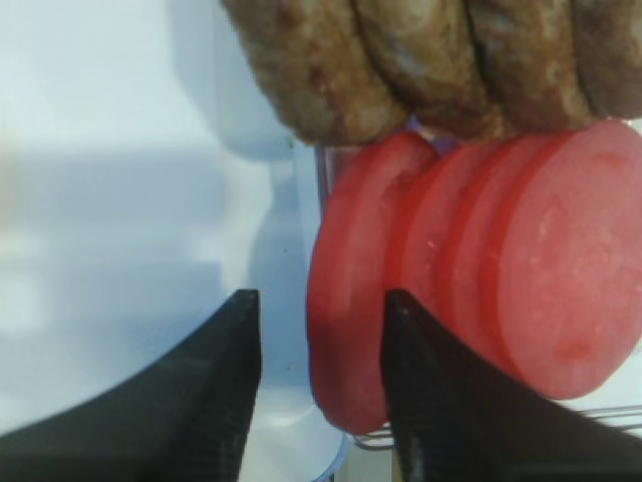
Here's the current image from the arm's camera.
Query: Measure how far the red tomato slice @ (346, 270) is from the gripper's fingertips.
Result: 20 millimetres
